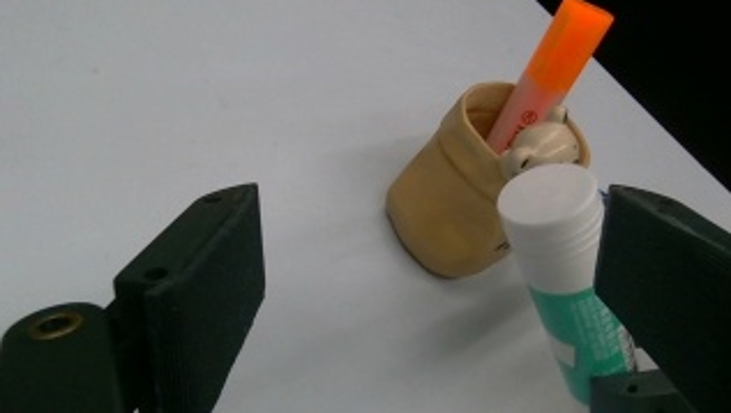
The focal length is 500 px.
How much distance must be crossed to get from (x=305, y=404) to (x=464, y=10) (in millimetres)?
399

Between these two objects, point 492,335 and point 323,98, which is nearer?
point 492,335

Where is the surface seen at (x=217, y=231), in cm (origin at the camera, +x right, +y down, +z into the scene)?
(-2.4, 0.4, 8.3)

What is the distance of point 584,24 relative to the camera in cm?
22.0

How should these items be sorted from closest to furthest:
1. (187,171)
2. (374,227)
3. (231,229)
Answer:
(231,229)
(187,171)
(374,227)

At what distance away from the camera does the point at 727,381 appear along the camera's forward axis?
73mm

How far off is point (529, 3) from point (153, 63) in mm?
427

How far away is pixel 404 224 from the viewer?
25.4cm

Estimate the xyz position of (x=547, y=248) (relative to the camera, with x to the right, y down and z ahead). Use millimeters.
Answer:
(47, 11, 125)

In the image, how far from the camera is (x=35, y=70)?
0.248 metres

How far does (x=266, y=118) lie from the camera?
0.286 meters

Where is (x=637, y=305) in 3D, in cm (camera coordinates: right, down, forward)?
(5.2, 1.9, 9.1)

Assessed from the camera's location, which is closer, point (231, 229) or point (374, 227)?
point (231, 229)

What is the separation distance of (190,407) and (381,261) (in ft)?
0.598

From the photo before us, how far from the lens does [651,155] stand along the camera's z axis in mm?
438

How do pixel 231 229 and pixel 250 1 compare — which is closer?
pixel 231 229

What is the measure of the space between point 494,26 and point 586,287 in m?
0.402

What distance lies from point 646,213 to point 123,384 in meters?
0.088

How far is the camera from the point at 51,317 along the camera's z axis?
0.231ft

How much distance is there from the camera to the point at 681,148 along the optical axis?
1.549 feet

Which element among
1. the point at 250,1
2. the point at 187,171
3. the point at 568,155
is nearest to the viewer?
the point at 568,155

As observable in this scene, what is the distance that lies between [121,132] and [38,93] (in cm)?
4.0

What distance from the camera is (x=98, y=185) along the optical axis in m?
0.222
